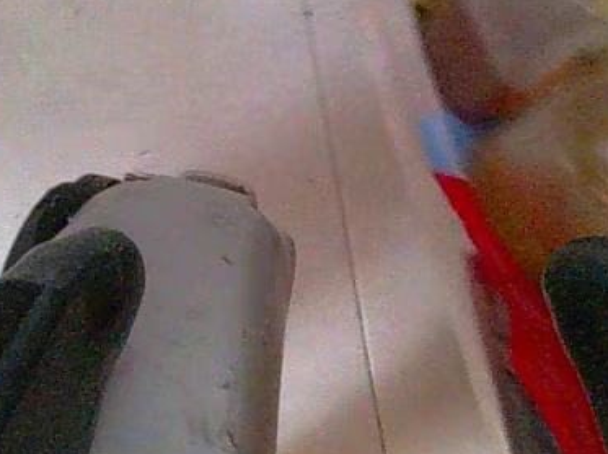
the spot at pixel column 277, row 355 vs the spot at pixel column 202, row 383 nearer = spot at pixel column 202, row 383
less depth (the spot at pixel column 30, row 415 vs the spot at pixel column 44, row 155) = spot at pixel column 30, row 415
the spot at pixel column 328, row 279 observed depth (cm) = 54.2
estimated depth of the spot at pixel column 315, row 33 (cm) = 55.8
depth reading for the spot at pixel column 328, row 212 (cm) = 54.7
